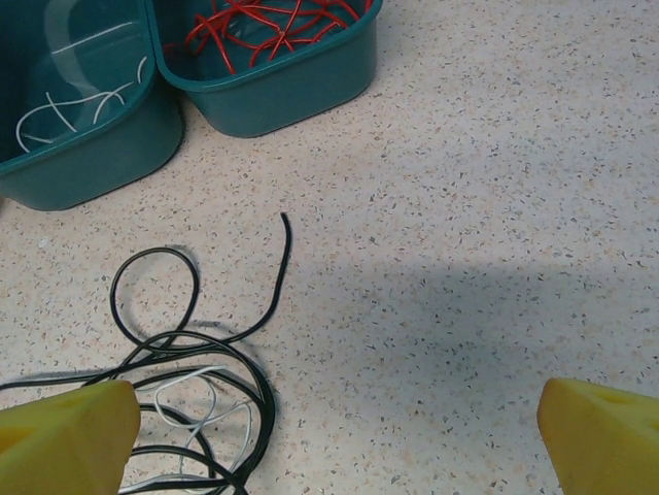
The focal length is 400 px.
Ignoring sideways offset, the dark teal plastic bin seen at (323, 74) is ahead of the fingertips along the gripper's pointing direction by 23.1 centimeters.
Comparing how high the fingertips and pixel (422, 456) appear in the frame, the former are higher.
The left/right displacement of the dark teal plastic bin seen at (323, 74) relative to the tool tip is 0.7 centimeters left.
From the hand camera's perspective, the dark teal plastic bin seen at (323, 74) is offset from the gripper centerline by 5.9 centimeters up.
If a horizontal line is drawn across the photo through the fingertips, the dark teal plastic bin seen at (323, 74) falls above it.
